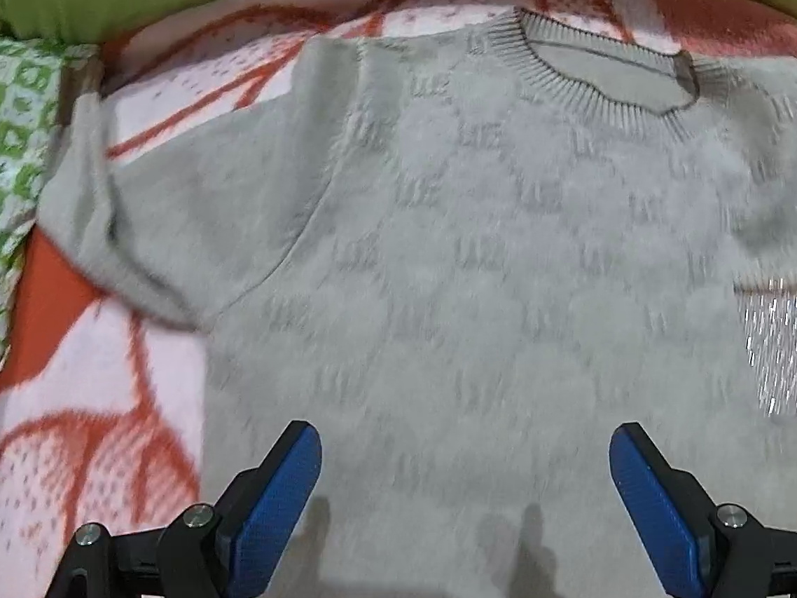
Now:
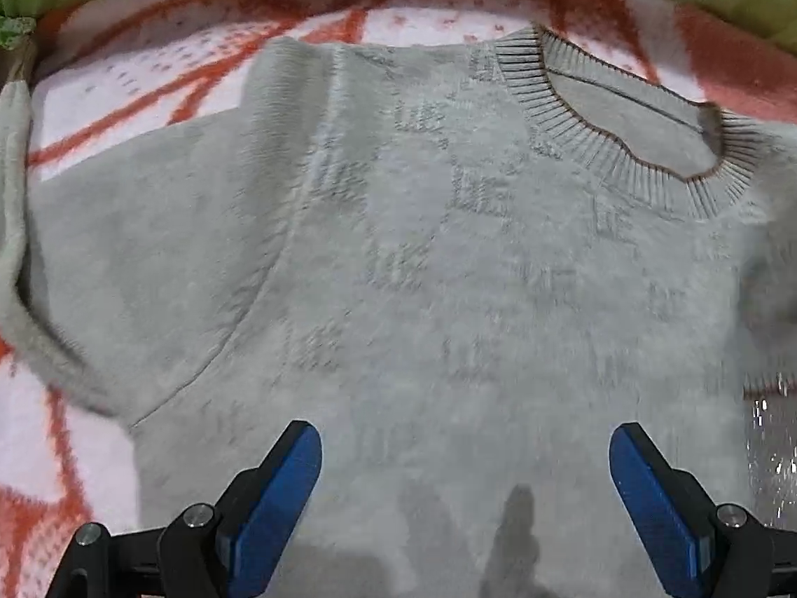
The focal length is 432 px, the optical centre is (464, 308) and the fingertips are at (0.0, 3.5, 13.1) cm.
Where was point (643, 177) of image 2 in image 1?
[616, 112]
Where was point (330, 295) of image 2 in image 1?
[367, 213]
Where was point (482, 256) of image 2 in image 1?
[483, 178]
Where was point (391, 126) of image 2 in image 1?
[408, 93]
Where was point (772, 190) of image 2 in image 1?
[742, 115]
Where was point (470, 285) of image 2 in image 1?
[475, 199]
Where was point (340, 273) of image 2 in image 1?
[374, 197]
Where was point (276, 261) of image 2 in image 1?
[325, 192]
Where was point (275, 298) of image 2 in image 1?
[325, 218]
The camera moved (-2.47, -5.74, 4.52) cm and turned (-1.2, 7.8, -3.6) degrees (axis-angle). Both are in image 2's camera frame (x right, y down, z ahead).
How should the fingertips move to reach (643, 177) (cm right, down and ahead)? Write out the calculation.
In image 1: (616, 112)
Lens distortion: too large to triangulate
Depth by eye ≈ 21.5 cm
Right of the camera ≈ 9.8 cm
Down from the camera ≈ -7.2 cm
Offset = (right, down, depth) − fingertips = (9.8, -7.2, 21.5) − (0.0, 3.5, 13.1) = (9.8, -10.7, 8.4) cm
Would closing now pinch that exact spot? no
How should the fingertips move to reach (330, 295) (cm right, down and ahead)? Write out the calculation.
In image 1: (367, 213)
Lens distortion: small
With the camera's turn undone = (367, 213) rotated by (1.2, -7.8, 3.6) degrees = (309, 191)
Parallax in y = 191 − 295 = -104 px
Pixels from centre = 191 − 308 = -117 px
Depth = (focal length × move down − pixels from centre × move ahead) ÷ parallax = (432 × (-5.74) − (-117) × 4.52) ÷ (-104) = (-2479.68 − (-528.84)) ÷ (-104) = -1950.84 ÷ (-104) = 18.8 cm
Right of the camera ≈ -6.1 cm
Down from the camera ≈ -0.6 cm
Offset = (right, down, depth) − fingertips = (-6.1, -0.6, 18.8) − (0.0, 3.5, 13.1) = (-6.1, -4.1, 5.7) cm
Would closing now pinch that exact spot? no
